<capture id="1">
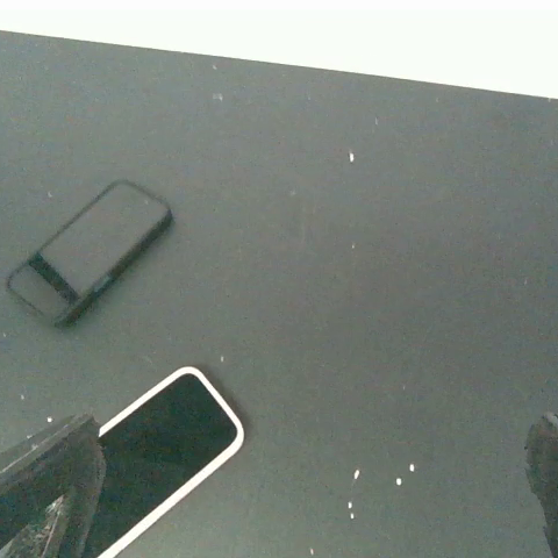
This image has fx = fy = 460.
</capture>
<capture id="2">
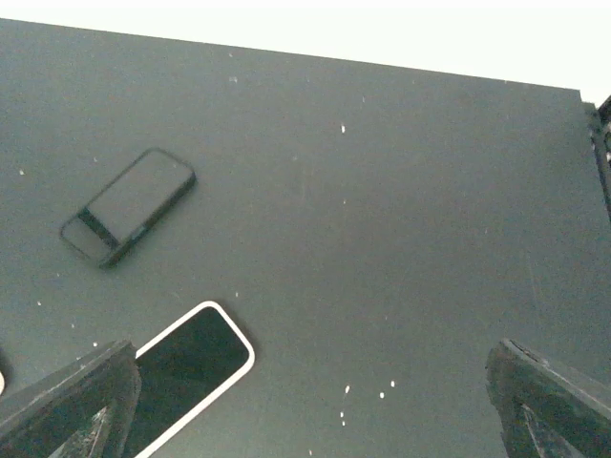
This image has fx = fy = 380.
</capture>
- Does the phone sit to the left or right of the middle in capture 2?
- left
